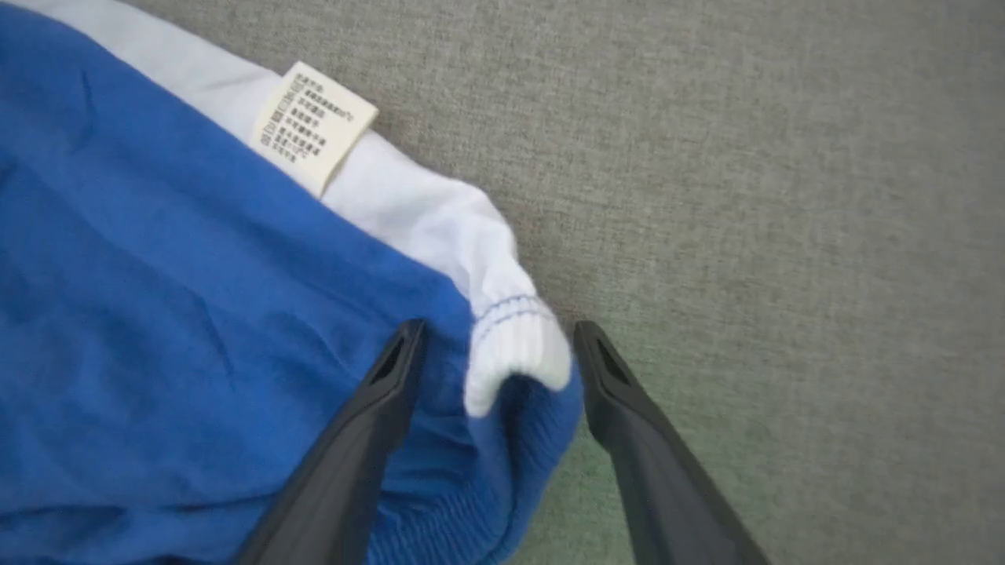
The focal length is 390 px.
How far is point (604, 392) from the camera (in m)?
0.082
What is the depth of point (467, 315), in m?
0.094
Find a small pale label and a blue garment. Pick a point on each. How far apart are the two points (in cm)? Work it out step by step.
Small pale label: at (316, 118), depth ≈ 9.5 cm
Blue garment: at (204, 303), depth ≈ 9.6 cm
Offset in the image plane ≈ 5.4 cm
Depth offset = 9.6 - 9.5 = 0.1 cm
Straight-line distance = sqrt(offset in the image plane^2 + depth offset^2) = sqrt(5.4^2 + 0.1^2) = 5.4 cm
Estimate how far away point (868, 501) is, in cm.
10.7
